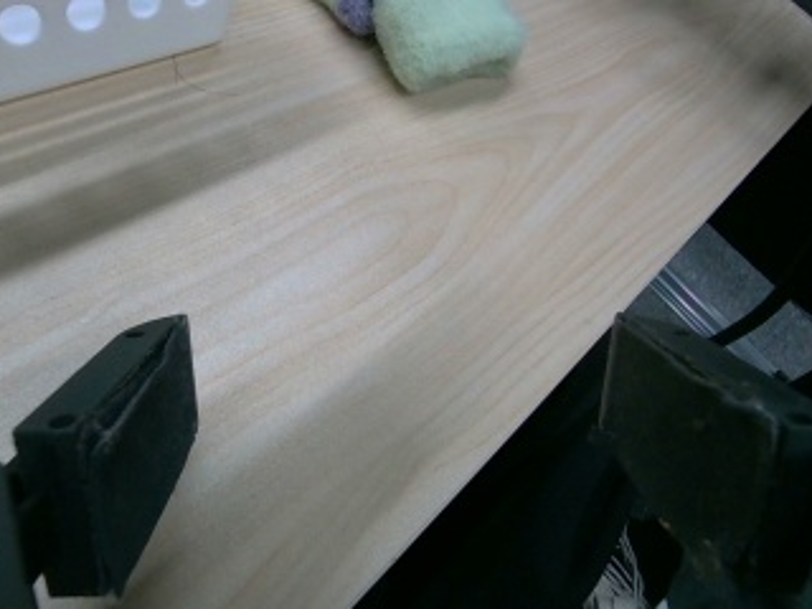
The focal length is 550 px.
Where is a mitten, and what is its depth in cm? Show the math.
Location: (447, 39)
Edge pixels: (381, 46), (521, 46)
Size in pixels = 521 - 381 = 140 px
True size ~ 4.8 cm
Depth = focal length * true size / size in pixels = 550 * 4.8 / 140 = 18.9 cm
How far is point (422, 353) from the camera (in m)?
0.139
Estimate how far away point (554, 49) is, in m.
0.232
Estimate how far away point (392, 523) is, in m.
0.116
